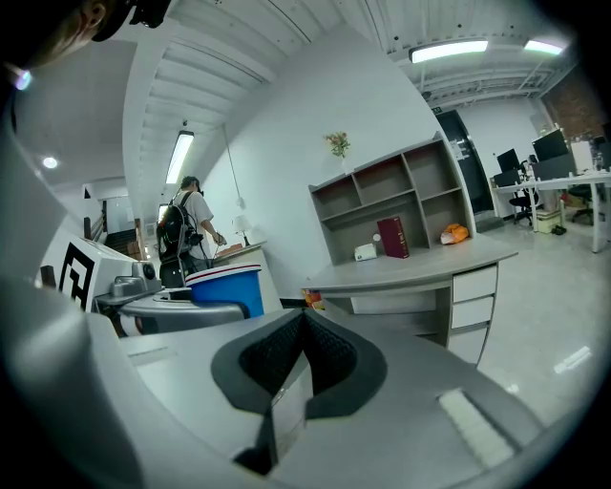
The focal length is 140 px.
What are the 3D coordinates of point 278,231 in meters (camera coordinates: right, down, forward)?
(-0.283, -0.100, 1.432)

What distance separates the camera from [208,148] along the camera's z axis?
1935mm

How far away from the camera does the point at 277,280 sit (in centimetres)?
159.5

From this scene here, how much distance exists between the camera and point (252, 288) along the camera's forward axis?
0.118 meters

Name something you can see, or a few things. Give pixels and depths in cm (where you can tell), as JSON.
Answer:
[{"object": "cup", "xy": [225, 287], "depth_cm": 10.6}, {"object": "person", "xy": [187, 229]}]

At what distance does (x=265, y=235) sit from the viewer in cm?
154.4

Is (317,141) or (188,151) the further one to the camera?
(188,151)

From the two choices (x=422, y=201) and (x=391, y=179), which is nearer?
(x=422, y=201)

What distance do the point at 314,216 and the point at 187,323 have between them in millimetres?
1142

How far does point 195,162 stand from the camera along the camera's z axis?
212.8 centimetres

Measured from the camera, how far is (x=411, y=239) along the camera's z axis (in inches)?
32.02

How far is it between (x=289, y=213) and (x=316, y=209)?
1.237ft

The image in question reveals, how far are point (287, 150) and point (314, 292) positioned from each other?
1.266 metres

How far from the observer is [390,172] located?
799 millimetres

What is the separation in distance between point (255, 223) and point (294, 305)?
3.317 ft

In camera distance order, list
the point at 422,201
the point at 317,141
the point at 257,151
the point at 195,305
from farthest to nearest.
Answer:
the point at 257,151 → the point at 317,141 → the point at 422,201 → the point at 195,305

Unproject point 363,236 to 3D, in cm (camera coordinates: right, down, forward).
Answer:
(40.6, -3.7, 99.0)

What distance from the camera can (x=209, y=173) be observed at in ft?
6.628
